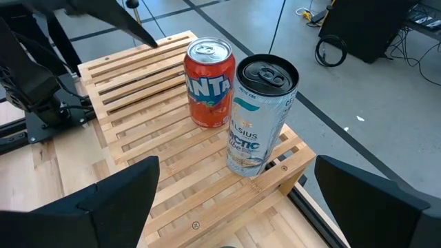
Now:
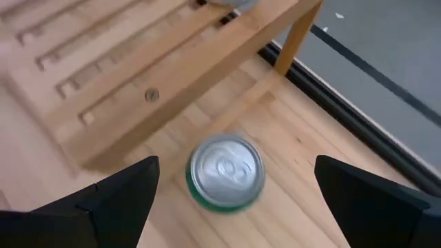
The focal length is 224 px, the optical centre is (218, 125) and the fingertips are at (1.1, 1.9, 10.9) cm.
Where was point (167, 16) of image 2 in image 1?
[208, 177]
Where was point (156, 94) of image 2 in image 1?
[198, 225]
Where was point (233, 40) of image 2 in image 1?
[242, 199]
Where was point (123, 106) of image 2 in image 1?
[180, 229]
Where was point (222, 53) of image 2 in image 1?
[235, 206]
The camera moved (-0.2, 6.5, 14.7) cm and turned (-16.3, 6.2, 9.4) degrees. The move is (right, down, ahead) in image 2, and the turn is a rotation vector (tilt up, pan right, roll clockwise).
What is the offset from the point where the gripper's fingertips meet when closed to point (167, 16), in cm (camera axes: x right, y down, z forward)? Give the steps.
In image 1: (208, 177)
Lens distortion: small
Corrected for the turn = (208, 177) rotated by (16.3, -6.2, -9.4) degrees = (187, 116)
Shift in y = 116 - 16 = 100 px
Pixels from centre = 116 - 125 = -9 px
Depth = (focal length × move down - pixels from centre × move ahead) / shift = (224 × 6.5 - (-9) × 14.7) / 100 = (1456 - (-132.3)) / 100 = 1588.3 / 100 = 15.9 cm
Right of the camera = (x - centre x) × depth / focal length = (167 - 218) × 15.9 / 224 = -3.6 cm
Down from the camera = (y - centre y) × depth / focal length = (16 - 125) × 15.9 / 224 = -7.7 cm
From the fingertips = (right, down, depth) - fingertips = (-3.6, -7.7, 15.9) - (1.1, 1.9, 10.9) = (-4.7, -9.6, 5.0) cm
Would the fingertips close on that exact spot? no
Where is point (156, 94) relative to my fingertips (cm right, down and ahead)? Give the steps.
In image 1: (198, 225)
Lens distortion: small
Corrected for the turn = (198, 225) rotated by (16.3, -6.2, -9.4) degrees = (186, 160)
Shift in y = 160 - 94 = 66 px
Pixels from centre = 160 - 125 = 35 px
Depth = (focal length × move down - pixels from centre × move ahead) / shift = (224 × 6.5 - 35 × 14.7) / 66 = (1456 - 514.5) / 66 = 941.5 / 66 = 14.3 cm
Right of the camera = (x - centre x) × depth / focal length = (156 - 218) × 14.3 / 224 = -4.0 cm
Down from the camera = (y - centre y) × depth / focal length = (94 - 125) × 14.3 / 224 = -2.0 cm
From the fingertips = (right, down, depth) - fingertips = (-4.0, -2.0, 14.3) - (1.1, 1.9, 10.9) = (-5.1, -3.9, 3.4) cm
Would the fingertips close on that exact spot? no
